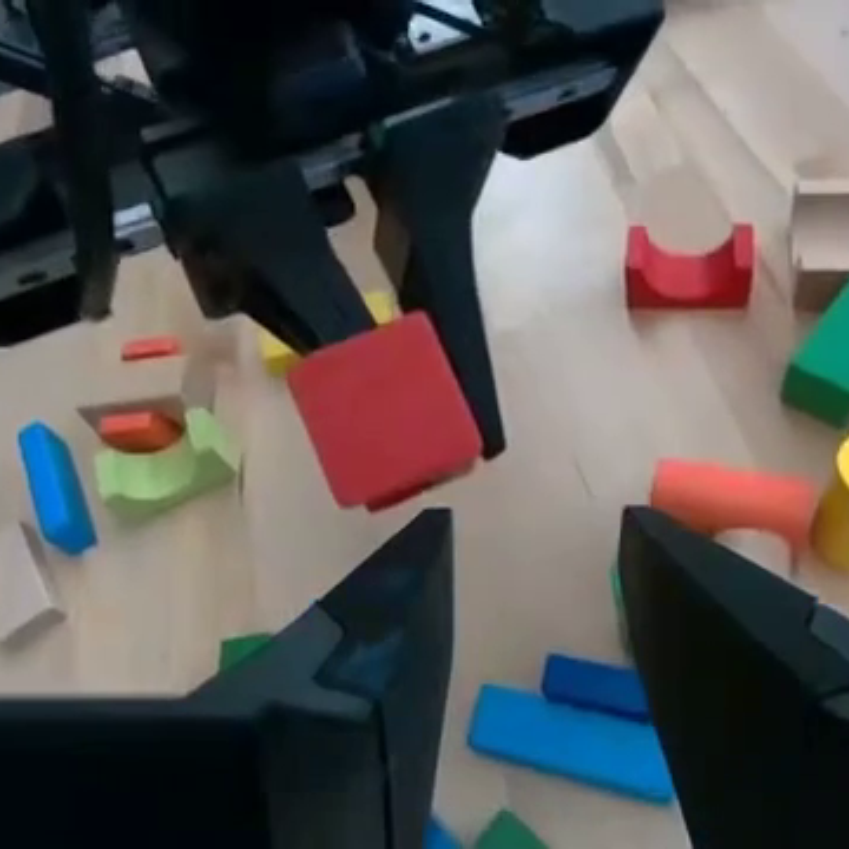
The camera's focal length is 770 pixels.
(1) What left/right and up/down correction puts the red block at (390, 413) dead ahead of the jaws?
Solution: 0.023 meters to the left and 0.006 meters up, roughly.
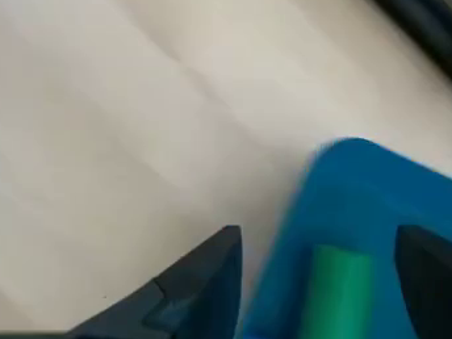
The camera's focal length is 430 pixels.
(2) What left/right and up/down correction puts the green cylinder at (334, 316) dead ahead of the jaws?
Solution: 0.018 meters to the right and 0.076 meters down, roughly.
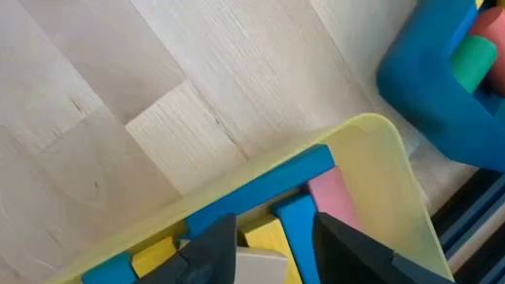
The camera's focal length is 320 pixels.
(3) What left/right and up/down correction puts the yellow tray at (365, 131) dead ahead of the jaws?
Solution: 0.049 meters to the right and 0.019 meters up, roughly.
